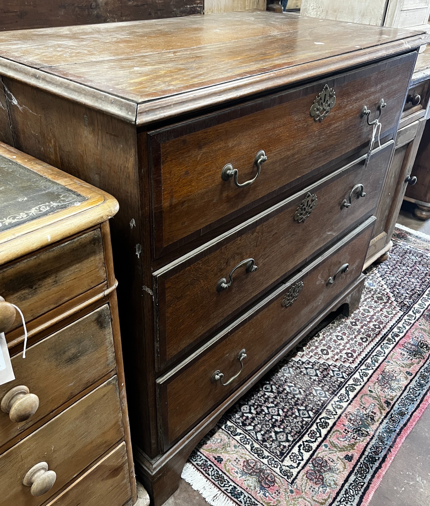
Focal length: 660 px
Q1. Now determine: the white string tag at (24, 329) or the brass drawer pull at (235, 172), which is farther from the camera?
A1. The brass drawer pull, it's more distant.

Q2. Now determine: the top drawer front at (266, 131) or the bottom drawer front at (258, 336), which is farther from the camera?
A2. The bottom drawer front, it's more distant.

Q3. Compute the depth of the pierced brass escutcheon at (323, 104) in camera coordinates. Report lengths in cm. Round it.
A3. 151 cm or so.

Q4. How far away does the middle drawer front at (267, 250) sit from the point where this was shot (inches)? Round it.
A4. 63 in or so.

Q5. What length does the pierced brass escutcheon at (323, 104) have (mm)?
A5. Estimated 83 mm.

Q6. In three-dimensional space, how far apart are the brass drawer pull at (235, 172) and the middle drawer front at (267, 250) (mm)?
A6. That's roughly 308 mm.

